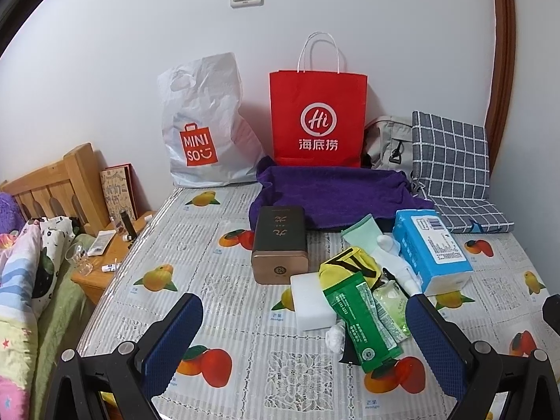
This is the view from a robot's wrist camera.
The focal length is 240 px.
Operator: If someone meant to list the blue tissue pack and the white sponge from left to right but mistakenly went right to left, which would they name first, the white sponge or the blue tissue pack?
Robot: the blue tissue pack
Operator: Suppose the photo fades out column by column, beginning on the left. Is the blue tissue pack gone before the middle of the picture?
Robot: no
